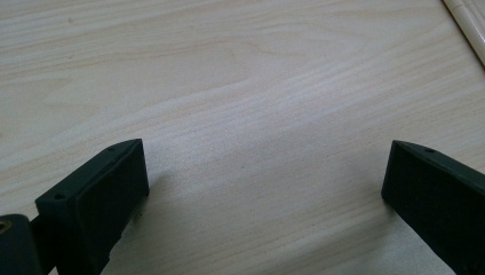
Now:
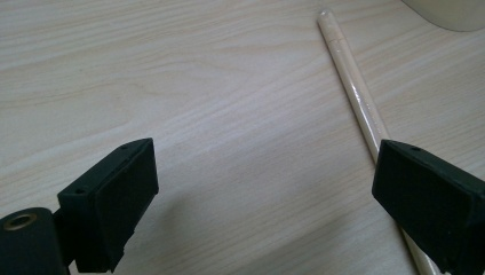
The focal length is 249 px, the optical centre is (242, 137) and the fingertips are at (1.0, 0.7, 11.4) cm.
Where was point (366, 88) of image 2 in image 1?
out of view
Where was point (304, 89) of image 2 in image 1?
[430, 56]
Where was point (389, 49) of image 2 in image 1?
out of view
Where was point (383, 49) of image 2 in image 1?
out of view
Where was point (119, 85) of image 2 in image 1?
[232, 43]
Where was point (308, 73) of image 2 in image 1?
[432, 40]
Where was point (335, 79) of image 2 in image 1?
[464, 47]
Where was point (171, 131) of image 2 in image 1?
[292, 89]
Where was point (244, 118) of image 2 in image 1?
[368, 82]
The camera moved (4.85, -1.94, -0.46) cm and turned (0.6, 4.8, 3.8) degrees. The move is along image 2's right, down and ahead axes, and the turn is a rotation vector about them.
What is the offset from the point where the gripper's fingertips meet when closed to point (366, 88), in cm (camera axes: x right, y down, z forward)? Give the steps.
Same point in image 1: out of view, so can't triangulate
Depth by eye ≈ 13.8 cm
Right of the camera = (x − centre x) × depth ÷ focal length = (366 − 242) × 13.8 ÷ 249 = 6.9 cm
Down from the camera = (y − centre y) × depth ÷ focal length = (88 − 137) × 13.8 ÷ 249 = -2.7 cm
From the fingertips = (right, down, depth) − fingertips = (6.9, -2.7, 13.8) − (1.0, 0.7, 11.4) = (5.9, -3.4, 2.4) cm
Would the fingertips close on that exact spot? no
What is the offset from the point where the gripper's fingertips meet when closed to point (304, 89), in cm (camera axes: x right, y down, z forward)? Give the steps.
Same point in image 1: (430, 56)
Lens distortion: small
Corrected for the turn = (430, 56) rotated by (-0.6, -4.8, -3.8) degrees = (393, 52)
Parallax in x = 393 − 304 = 89 px
Pixels from centre = 393 − 242 = 151 px
Depth = (focal length × move right − pixels from centre × move ahead) ÷ parallax = (249 × 4.85 − 151 × (-0.46)) ÷ 89 = (1207.65 − (-69.46)) ÷ 89 = 1277.11 ÷ 89 = 14.3 cm
Right of the camera = (x − centre x) × depth ÷ focal length = (304 − 242) × 14.3 ÷ 249 = 3.6 cm
Down from the camera = (y − centre y) × depth ÷ focal length = (89 − 137) × 14.3 ÷ 249 = -2.8 cm
From the fingertips = (right, down, depth) − fingertips = (3.6, -2.8, 14.3) − (1.0, 0.7, 11.4) = (2.6, -3.5, 2.9) cm
Would the fingertips close on that exact spot? no
